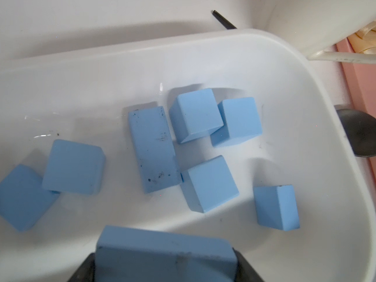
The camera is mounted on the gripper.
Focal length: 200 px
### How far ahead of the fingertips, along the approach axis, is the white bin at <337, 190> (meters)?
around 0.043 meters

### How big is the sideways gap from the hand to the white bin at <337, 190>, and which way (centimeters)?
right 11.7 centimeters

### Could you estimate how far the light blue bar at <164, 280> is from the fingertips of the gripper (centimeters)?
around 1.1 centimeters

